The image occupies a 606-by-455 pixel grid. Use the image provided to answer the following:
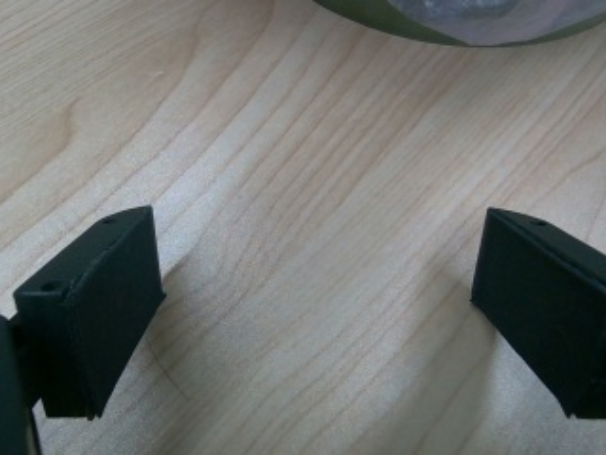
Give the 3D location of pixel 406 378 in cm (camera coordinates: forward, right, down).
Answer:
(9.7, 2.4, 3.5)

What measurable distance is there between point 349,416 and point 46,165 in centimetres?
10.8

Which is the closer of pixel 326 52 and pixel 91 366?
pixel 91 366

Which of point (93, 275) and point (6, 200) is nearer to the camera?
point (93, 275)

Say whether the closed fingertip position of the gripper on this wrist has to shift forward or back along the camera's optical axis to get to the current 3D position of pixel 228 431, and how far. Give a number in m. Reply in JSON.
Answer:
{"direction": "back", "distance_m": 0.024}

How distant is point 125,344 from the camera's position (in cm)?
7.6

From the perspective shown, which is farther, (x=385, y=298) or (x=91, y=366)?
(x=385, y=298)

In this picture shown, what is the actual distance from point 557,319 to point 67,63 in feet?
0.511

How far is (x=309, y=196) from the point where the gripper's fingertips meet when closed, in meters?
0.017

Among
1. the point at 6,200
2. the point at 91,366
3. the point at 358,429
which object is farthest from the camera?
the point at 6,200

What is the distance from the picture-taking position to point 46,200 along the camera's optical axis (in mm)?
113

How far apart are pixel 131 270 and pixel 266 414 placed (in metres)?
0.044

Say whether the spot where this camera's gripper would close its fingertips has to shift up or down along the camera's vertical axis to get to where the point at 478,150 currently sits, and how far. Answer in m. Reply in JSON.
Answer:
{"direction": "up", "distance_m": 0.031}

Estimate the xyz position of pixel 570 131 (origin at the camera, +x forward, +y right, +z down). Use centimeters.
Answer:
(13.1, 8.3, -3.0)

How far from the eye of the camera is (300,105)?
0.430ft

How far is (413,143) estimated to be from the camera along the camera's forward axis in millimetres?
126

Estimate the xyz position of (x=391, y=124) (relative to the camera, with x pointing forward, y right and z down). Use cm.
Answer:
(12.9, 2.7, -3.2)

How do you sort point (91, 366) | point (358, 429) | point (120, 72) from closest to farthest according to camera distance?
point (91, 366) < point (358, 429) < point (120, 72)

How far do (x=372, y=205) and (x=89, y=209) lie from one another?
79 mm

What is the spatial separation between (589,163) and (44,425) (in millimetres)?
157

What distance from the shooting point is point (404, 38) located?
14.6 cm

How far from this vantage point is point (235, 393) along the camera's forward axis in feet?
0.307

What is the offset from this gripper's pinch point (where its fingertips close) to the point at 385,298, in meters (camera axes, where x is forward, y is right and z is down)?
(-0.009, 0.016, 0.010)

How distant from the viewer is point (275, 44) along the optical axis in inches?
5.60

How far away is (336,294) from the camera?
105mm

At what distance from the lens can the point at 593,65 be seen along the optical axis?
5.66 inches

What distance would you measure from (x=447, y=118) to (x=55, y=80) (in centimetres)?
12.8
